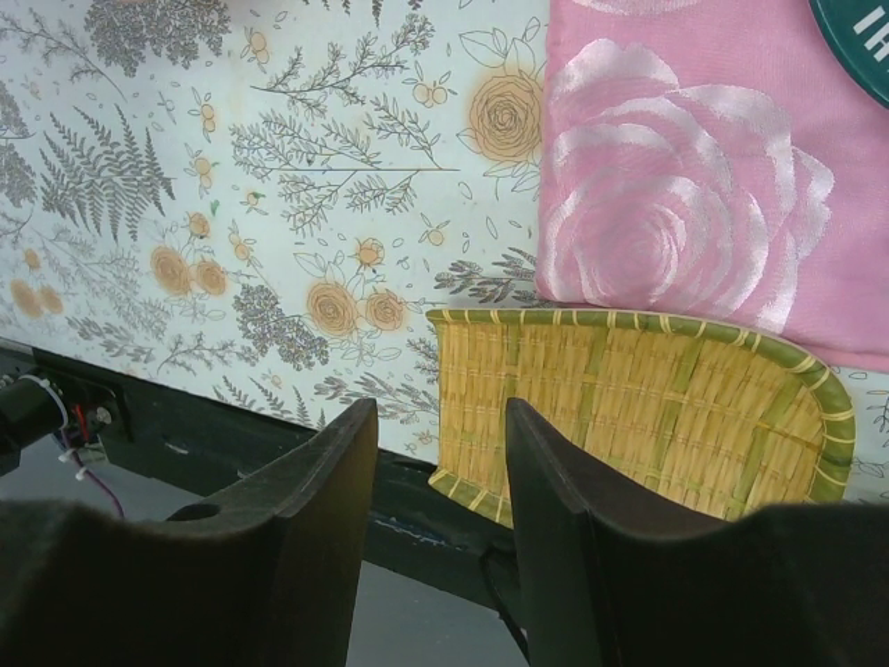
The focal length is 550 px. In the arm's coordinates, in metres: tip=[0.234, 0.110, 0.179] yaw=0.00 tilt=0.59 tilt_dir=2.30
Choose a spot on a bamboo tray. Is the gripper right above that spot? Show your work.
Bamboo tray: pixel (639, 417)
Where the gripper would land: (559, 266)
Error right in the picture ≈ 0.048 m
Error up in the picture ≈ -0.089 m
Picture right, in the arm's axes = (cos(yaw), sin(yaw)) = (cos(0.00), sin(0.00)) = (1.000, 0.000)
Picture up, in the arm's axes = (-sin(yaw), cos(yaw)) = (0.000, 1.000)
Move = error right · picture right + error up · picture up = 0.048 · (1.000, 0.000) + (-0.089) · (0.000, 1.000) = (0.048, -0.089) m
Target = tip + move = (0.234, 0.110) + (0.048, -0.089) = (0.282, 0.021) m
Distance to move = √(0.048² + (-0.089)²) = 0.101 m
Lined up (within 0.02 m)? 0.101 ≥ 0.02, so no
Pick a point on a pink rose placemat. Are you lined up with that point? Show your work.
Pink rose placemat: pixel (695, 193)
Where the gripper would land: (559, 266)
Error right in the picture ≈ 0.054 m
Error up in the picture ≈ 0.036 m
Picture right, in the arm's axes = (cos(yaw), sin(yaw)) = (cos(0.00), sin(0.00)) = (1.000, 0.000)
Picture up, in the arm's axes = (-sin(yaw), cos(yaw)) = (0.000, 1.000)
Move = error right · picture right + error up · picture up = 0.054 · (1.000, 0.000) + 0.036 · (0.000, 1.000) = (0.054, 0.036) m
Target = tip + move = (0.234, 0.110) + (0.054, 0.036) = (0.288, 0.146) m
Distance to move = √(0.054² + 0.036²) = 0.065 m
Lined up (within 0.02 m)? 0.065 ≥ 0.02, so no
